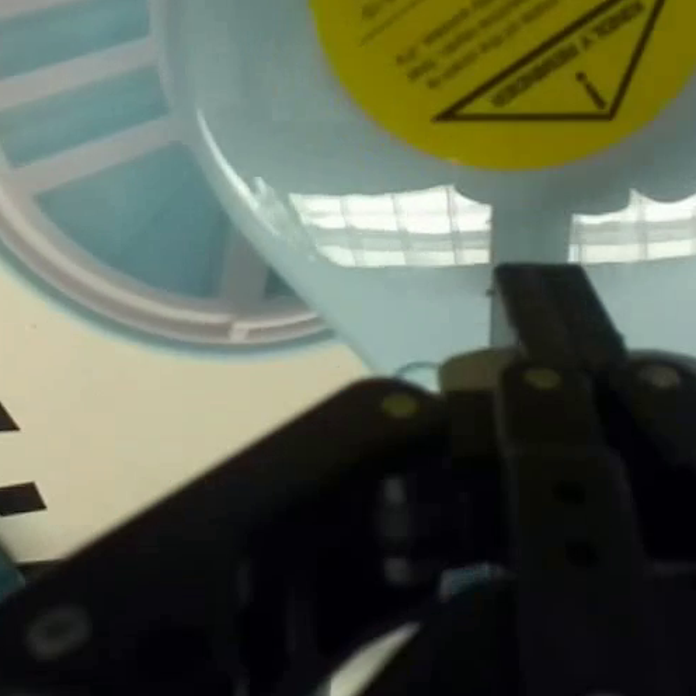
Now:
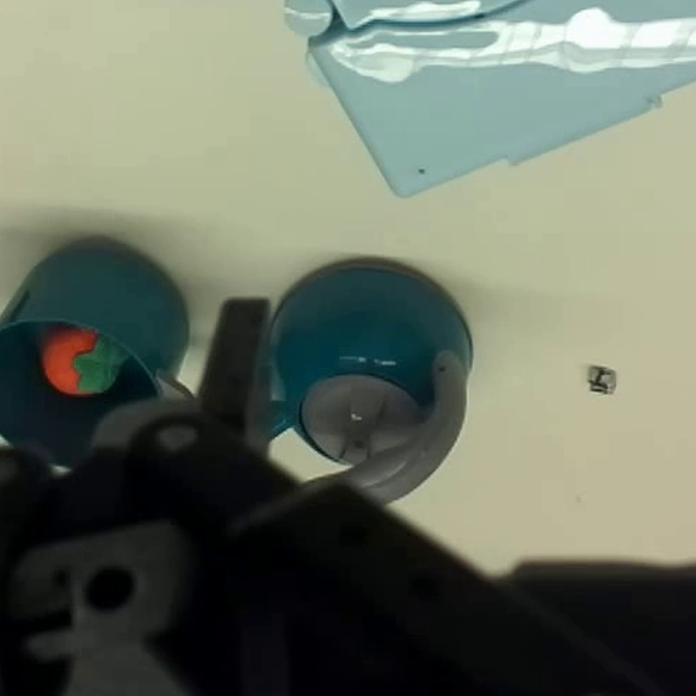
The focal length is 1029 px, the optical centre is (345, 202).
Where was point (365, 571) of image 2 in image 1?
on the gripper
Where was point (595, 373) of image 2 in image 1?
out of view
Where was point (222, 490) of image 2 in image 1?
on the gripper
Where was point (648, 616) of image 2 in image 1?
on the gripper
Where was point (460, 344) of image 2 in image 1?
hidden
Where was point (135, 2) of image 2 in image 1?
hidden
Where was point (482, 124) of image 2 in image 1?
out of view
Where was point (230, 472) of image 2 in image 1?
on the gripper
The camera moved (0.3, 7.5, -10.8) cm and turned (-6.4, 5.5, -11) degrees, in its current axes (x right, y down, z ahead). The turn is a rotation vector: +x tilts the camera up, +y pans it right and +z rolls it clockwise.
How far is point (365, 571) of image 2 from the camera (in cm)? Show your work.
Match in image 1: it moves with the camera, so can't triangulate
Depth ~ 8.8 cm
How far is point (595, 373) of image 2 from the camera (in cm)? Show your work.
Match in image 1: out of view, so can't triangulate
Depth ~ 63.7 cm
